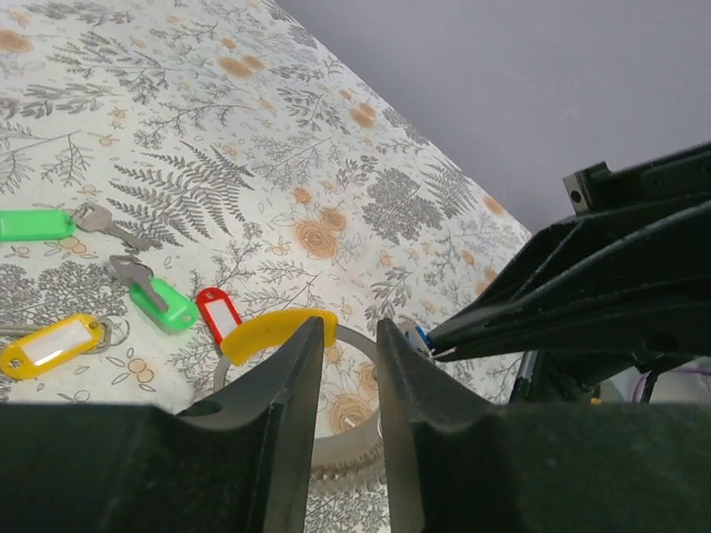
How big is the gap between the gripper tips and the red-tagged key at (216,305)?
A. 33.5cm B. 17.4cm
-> B.
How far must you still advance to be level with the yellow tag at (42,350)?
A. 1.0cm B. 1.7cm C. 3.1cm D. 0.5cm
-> C.
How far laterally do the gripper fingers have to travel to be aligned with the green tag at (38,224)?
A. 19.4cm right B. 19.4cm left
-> B.
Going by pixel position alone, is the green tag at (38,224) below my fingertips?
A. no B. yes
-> A.
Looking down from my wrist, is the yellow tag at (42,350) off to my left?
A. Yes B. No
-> A.
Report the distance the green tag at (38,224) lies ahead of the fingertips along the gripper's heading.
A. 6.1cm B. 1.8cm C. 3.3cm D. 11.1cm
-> D.
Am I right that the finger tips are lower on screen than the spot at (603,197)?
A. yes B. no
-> A.
